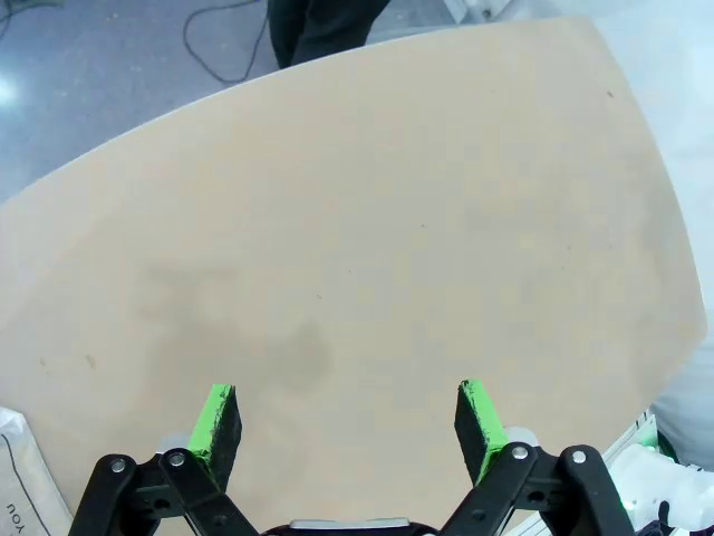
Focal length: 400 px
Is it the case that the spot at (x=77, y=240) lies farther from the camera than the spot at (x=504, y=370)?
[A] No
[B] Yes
[A] No
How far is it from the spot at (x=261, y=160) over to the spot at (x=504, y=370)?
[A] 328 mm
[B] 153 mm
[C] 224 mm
[A] 328 mm
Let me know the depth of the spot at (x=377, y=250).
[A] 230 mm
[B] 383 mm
[B] 383 mm
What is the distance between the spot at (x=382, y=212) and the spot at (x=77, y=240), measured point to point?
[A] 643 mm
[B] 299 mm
[B] 299 mm
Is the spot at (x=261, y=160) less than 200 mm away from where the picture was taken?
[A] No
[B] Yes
[A] No
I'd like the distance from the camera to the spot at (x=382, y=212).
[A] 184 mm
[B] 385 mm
[B] 385 mm
